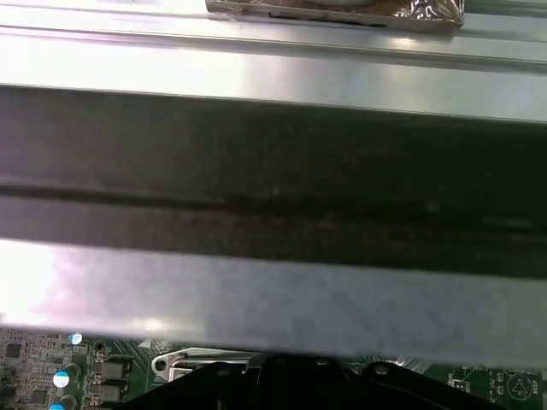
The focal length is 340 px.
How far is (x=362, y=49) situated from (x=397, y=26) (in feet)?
0.085

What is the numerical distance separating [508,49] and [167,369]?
0.903 feet

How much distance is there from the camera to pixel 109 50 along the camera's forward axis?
0.211 metres

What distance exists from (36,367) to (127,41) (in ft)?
0.629

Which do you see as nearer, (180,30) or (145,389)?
(145,389)

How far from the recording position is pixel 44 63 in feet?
0.686

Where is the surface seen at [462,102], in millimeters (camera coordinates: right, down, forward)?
(119, -67, 209)

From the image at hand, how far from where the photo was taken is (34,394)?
0.165m

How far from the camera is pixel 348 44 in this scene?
0.698 ft

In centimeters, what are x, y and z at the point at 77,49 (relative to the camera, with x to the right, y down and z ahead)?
(-12.2, -10.0, 21.1)

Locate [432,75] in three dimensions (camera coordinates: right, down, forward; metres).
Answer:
(0.102, -0.084, 0.212)

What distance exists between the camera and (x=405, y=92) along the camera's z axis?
8.29 inches

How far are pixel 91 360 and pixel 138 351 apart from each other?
0.94 inches

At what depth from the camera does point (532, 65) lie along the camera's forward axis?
0.213 metres

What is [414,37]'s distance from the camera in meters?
0.213

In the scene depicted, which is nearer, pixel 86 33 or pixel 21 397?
pixel 21 397

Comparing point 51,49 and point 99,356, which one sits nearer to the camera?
point 99,356

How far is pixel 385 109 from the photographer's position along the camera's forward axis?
0.207 metres

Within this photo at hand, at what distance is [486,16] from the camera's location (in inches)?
8.54

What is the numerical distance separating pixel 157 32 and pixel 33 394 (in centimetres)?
21.3

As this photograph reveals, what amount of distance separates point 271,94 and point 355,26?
7.0 cm
